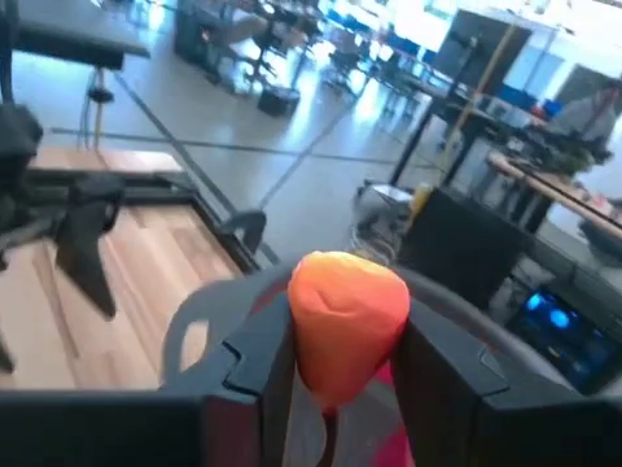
**Where along the depth axis is the orange fruit at pixel (347, 311), counting from the camera? Tell me briefly.**
8.8cm.

**Can you tell how far the point at (547, 253) is from the camera? Answer in a sentence.**
Its depth is about 231.4cm.

**Taking depth into account, what's the distance between the orange fruit at pixel (347, 311) and the point at (147, 309)? Tell me briefly.**
~45.3cm

**please estimate depth for the point at (147, 309)
Answer in a sentence.**
The camera is 48.8cm from the point at (147, 309).

**Looking at this photo, what's the depth of the point at (147, 161)? Tell me briefly.**
77.1cm, roughly.

**Tell me the distance from the camera to the point at (354, 99). Tell me briefly.**
Looks like 548.0cm.

